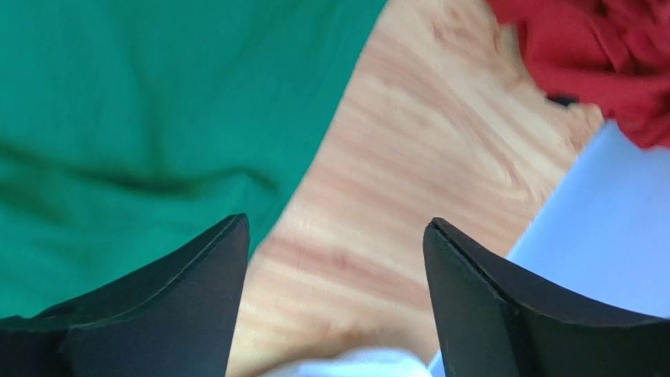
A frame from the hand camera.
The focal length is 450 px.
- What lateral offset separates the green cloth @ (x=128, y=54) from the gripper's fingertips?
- left by 3.9 inches
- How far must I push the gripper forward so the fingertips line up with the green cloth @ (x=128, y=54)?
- approximately 3.8 inches
